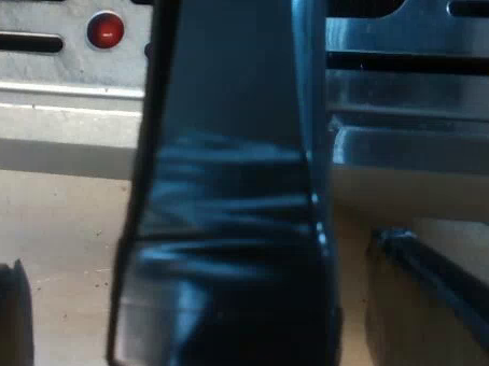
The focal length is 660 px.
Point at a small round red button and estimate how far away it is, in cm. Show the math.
Location: (106, 30)
Endpoints: (86, 30), (124, 30)
Apparent size = 124 - 86 = 38 px
Real size: about 1.1 cm
Depth = focal length * real size / apparent size = 660 * 1.1 / 38 = 19.1 cm
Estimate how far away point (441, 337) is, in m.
0.09
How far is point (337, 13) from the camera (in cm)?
18.5
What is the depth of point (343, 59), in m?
0.18
